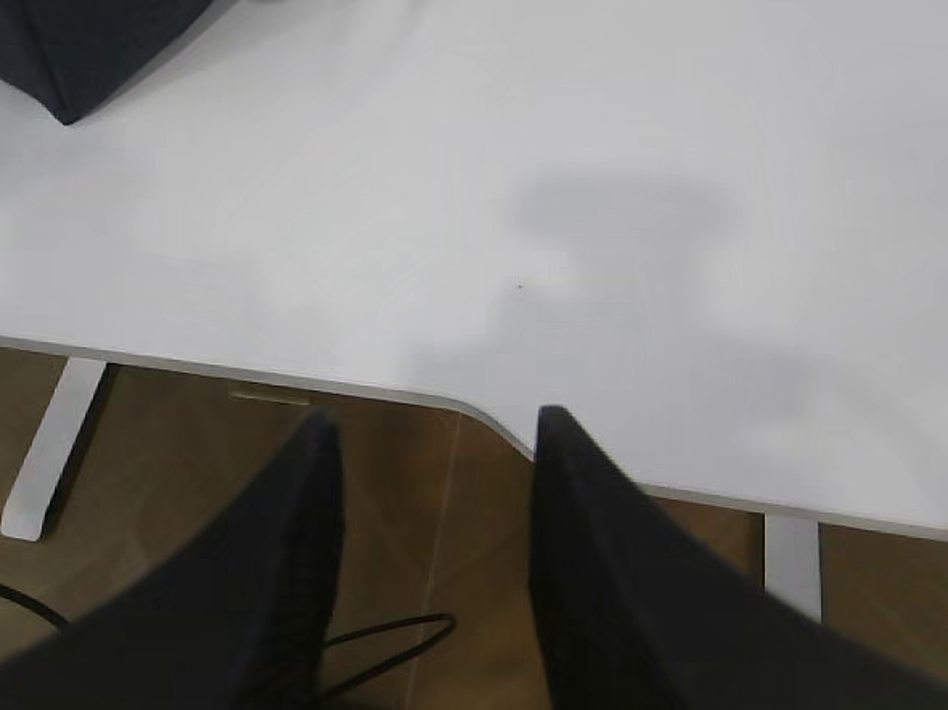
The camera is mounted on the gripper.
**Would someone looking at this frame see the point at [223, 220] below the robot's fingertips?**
no

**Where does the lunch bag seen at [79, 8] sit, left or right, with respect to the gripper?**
left

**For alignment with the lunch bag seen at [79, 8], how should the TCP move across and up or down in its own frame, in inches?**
left: 6.7 in / up: 1.6 in

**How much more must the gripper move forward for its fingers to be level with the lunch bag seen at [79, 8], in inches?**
13.0 in

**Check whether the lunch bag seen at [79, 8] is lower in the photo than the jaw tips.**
no

